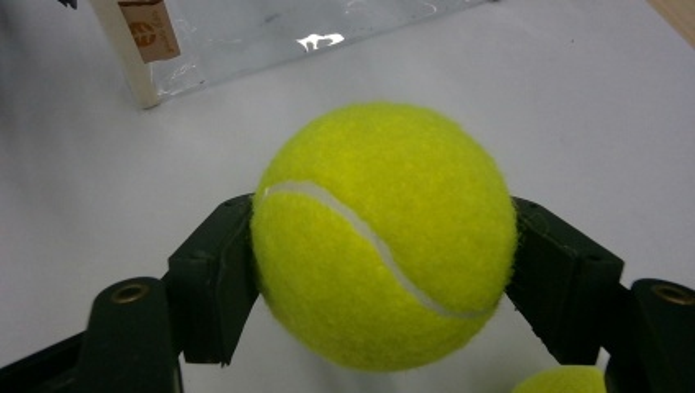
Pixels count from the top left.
Q: Before I do anything, I need to know how wide the tennis ball at pixel column 384, row 220 is. Reply in plain English.
A: Around 5.5cm, I'd say.
